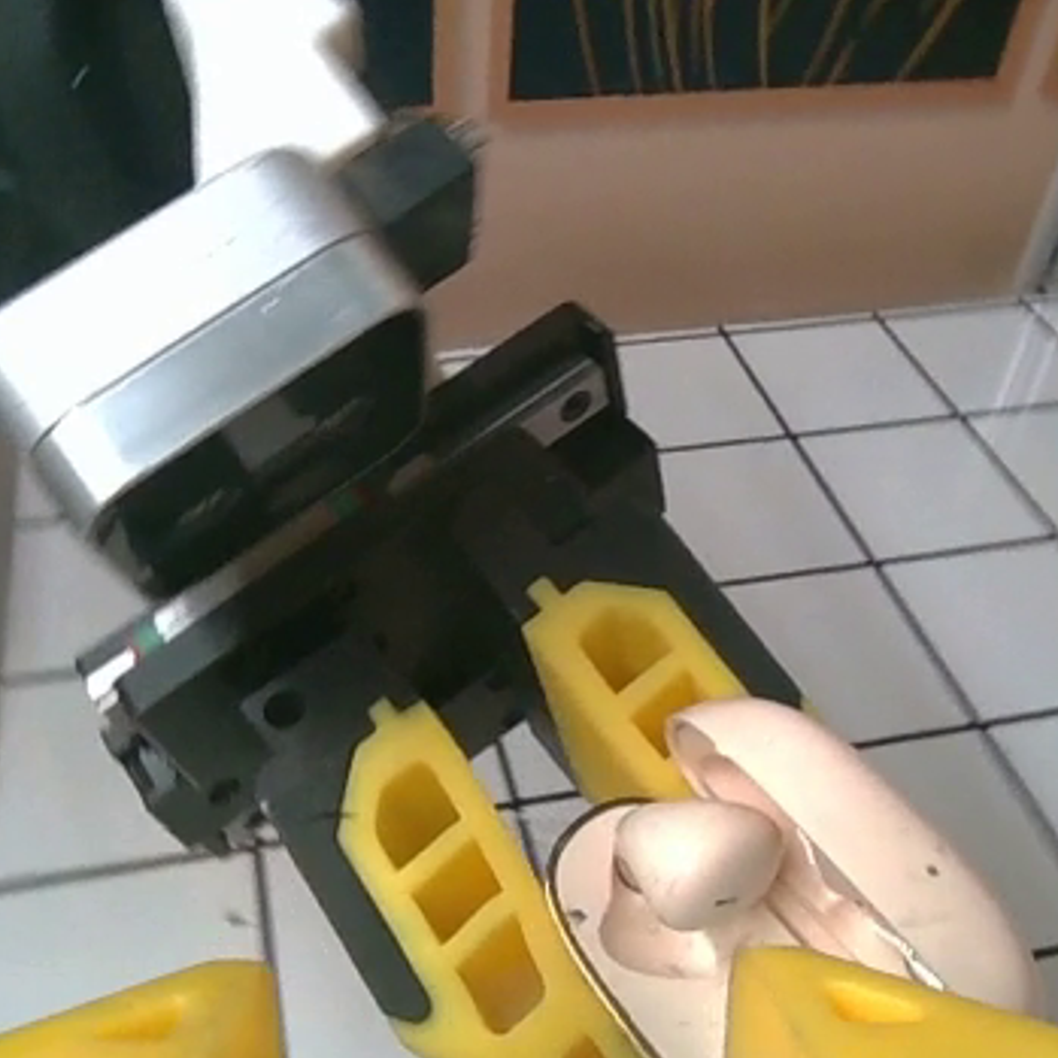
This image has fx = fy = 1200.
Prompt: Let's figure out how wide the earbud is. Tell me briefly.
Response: The estimated width of the earbud is 1.9 cm.

